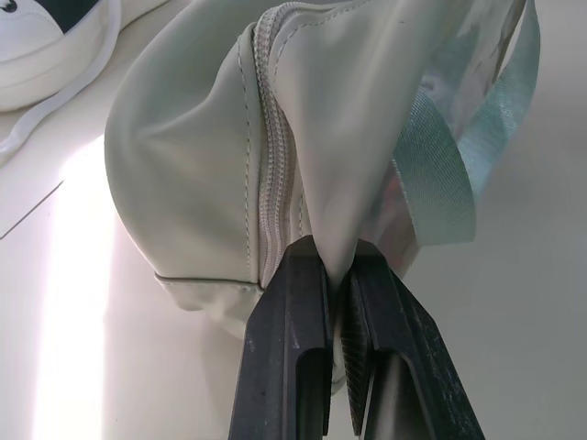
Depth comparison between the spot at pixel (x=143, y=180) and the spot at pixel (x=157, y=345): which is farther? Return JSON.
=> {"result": "spot at pixel (x=157, y=345)"}
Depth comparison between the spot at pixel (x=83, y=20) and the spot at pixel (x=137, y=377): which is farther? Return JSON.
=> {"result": "spot at pixel (x=83, y=20)"}
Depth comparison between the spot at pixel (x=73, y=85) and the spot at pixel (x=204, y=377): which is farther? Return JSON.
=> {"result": "spot at pixel (x=73, y=85)"}
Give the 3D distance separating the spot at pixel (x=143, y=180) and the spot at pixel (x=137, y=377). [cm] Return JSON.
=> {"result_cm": 12.4}
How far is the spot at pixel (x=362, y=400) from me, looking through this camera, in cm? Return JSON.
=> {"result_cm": 6.7}
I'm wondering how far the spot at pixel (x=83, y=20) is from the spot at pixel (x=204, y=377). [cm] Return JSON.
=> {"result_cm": 32.2}
